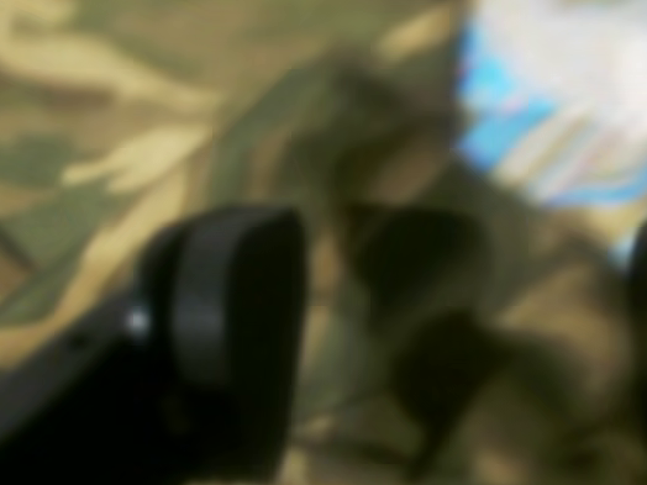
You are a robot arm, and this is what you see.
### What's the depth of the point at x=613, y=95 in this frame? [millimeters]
Somewhere near 130 millimeters.

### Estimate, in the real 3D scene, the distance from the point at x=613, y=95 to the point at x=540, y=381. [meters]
Best guess: 0.059 meters.

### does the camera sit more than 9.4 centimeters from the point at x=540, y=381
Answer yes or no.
yes

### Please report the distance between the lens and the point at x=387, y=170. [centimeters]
Somewhere near 14.9 centimeters.

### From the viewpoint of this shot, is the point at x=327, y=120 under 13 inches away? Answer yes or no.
yes

